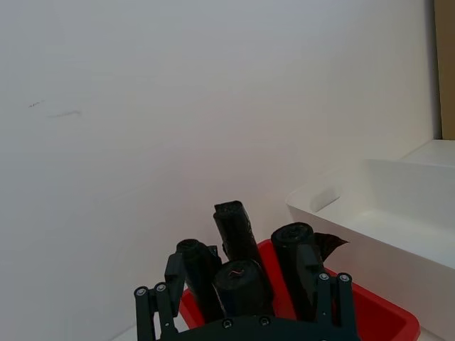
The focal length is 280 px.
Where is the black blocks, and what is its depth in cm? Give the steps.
Pixel: (242, 234)
Edges: (222, 240), (251, 231)
Span in the image = sqrt((251 - 222)^2 + (240 - 231)^2) = 30 px
True span: about 4.3 cm
Depth = focal length * true span / span in the image = 280 * 4.3 / 30 = 40.1 cm
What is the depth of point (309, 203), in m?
0.498
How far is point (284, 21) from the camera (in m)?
0.518
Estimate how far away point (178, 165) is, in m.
0.461
